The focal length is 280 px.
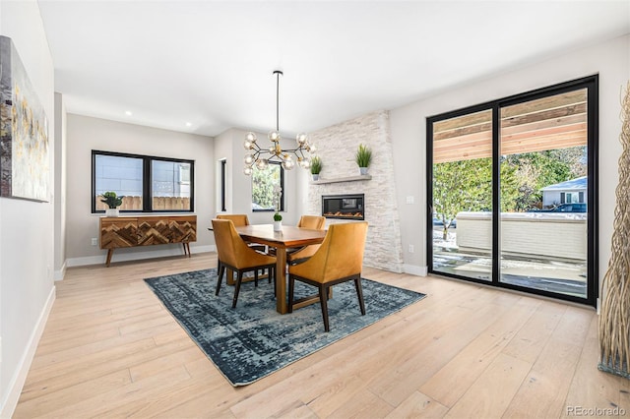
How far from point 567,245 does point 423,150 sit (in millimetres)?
2009

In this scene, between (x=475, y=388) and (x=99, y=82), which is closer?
(x=475, y=388)

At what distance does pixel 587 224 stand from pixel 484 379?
2.25 m

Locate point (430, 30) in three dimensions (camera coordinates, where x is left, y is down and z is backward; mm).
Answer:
(-1026, -1584, -2459)

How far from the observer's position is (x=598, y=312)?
2619mm

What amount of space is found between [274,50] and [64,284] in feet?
12.9

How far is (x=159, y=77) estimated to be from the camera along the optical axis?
3.33 meters

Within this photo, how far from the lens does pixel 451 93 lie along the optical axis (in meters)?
3.79

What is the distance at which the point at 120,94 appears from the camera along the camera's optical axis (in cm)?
388

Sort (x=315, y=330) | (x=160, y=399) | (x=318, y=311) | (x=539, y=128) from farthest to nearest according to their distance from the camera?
(x=539, y=128), (x=318, y=311), (x=315, y=330), (x=160, y=399)

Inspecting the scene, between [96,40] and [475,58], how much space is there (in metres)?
3.76

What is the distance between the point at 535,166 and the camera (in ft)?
10.4

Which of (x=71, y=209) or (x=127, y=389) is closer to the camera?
(x=127, y=389)

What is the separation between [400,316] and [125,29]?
3.58 m

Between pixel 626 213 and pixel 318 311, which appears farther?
pixel 318 311

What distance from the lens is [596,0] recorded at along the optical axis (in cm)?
211

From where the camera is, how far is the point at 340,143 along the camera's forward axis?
524 cm

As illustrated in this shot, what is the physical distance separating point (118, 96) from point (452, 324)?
5003 mm

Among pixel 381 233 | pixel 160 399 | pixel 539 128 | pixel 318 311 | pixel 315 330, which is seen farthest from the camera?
pixel 381 233

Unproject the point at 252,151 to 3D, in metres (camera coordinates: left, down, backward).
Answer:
(1.30, -1.20, -5.78)

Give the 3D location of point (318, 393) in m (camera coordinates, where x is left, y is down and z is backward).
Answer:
(-0.02, 1.01, -1.52)

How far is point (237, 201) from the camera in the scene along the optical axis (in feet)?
18.2

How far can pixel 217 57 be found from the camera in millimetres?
2885
